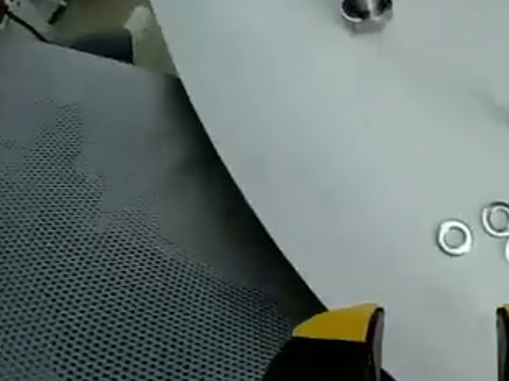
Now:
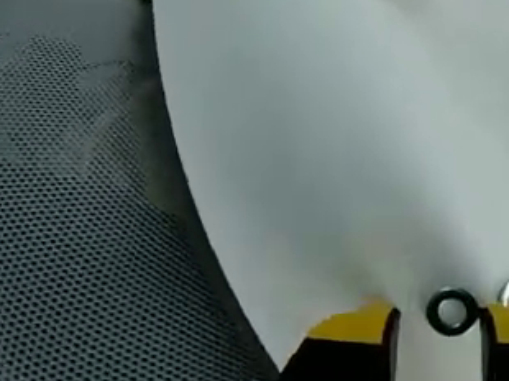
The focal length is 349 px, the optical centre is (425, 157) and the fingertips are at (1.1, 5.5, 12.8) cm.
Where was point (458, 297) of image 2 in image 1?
[454, 225]
